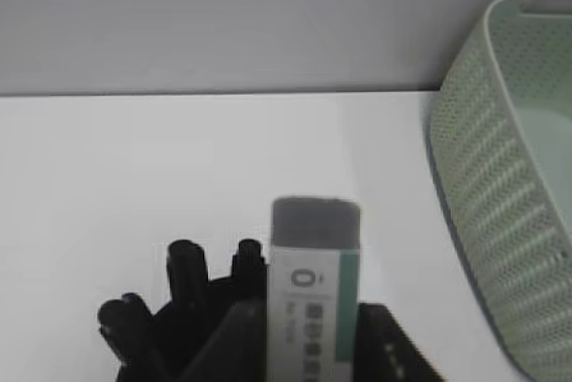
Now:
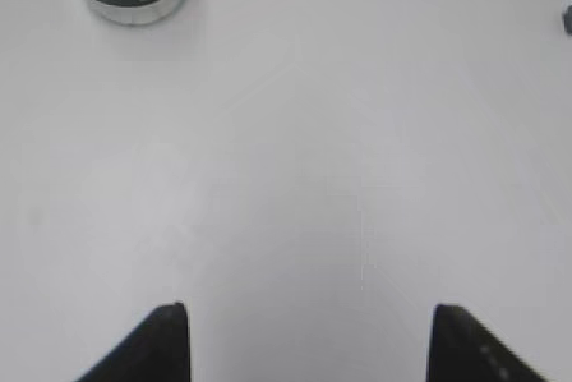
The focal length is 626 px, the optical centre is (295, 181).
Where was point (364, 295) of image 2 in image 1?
out of view
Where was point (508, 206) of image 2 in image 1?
out of view
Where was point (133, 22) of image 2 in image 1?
out of view
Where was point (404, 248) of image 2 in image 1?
out of view
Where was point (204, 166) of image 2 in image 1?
out of view
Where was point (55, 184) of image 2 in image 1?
out of view
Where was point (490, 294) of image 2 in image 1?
out of view
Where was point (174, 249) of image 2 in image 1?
out of view
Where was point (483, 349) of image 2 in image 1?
on the gripper
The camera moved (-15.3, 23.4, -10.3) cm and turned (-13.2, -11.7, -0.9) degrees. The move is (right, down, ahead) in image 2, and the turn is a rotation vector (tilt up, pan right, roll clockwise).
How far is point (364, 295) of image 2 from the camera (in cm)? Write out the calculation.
Match in image 1: out of view, so can't triangulate
Depth by eye ≈ 32.1 cm
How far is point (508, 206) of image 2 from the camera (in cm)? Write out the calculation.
Match in image 1: out of view, so can't triangulate
Depth by eye ≈ 33.9 cm
